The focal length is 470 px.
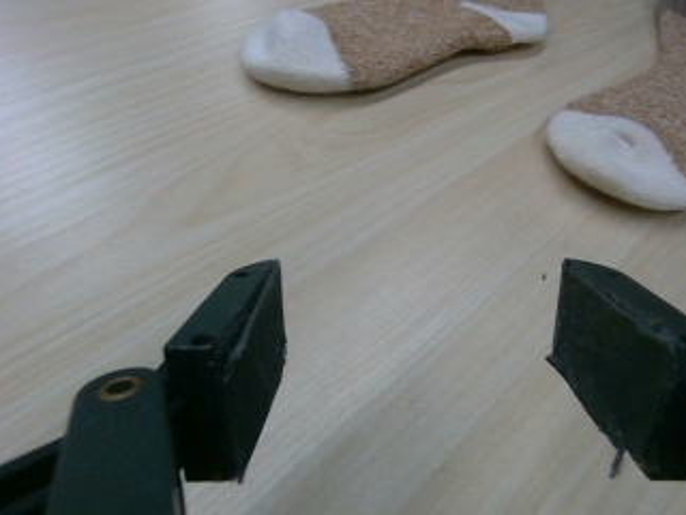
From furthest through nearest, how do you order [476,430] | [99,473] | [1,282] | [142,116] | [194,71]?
[194,71] → [142,116] → [1,282] → [476,430] → [99,473]

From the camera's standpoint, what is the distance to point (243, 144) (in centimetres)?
23.2

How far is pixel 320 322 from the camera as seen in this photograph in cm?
17.1

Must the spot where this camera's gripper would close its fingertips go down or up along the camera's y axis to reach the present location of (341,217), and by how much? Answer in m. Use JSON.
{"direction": "up", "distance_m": 0.025}

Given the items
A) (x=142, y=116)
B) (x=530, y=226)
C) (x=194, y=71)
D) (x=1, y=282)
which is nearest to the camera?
(x=1, y=282)

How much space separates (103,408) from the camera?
0.214 ft

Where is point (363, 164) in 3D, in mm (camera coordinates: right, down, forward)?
(10, -46, 230)

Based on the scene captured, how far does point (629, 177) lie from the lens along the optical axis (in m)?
0.210

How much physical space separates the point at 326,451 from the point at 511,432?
0.199ft

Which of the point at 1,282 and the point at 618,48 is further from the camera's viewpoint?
the point at 618,48

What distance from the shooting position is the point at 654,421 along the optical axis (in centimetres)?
6.6

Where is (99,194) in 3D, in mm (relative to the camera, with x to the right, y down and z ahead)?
(-101, -27, 204)

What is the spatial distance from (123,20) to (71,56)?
49 mm

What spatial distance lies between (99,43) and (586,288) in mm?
297

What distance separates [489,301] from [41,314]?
0.530ft

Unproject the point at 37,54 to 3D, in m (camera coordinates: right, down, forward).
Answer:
(-0.164, -0.110, 0.266)

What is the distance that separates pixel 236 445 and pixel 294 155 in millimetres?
175

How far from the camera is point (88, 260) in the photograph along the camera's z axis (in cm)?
18.2

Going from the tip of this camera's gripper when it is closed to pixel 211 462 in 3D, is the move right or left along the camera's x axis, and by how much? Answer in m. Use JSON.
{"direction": "left", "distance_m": 0.040}

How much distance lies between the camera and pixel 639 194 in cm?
20.9

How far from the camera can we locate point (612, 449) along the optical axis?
147mm

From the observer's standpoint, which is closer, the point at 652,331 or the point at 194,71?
the point at 652,331

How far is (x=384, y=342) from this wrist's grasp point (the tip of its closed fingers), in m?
0.060

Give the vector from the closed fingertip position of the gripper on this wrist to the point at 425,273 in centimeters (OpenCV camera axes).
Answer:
(1.4, -0.1, 7.7)

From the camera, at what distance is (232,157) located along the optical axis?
22.5cm

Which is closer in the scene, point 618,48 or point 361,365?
point 361,365

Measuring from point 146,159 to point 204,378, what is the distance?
0.177 metres
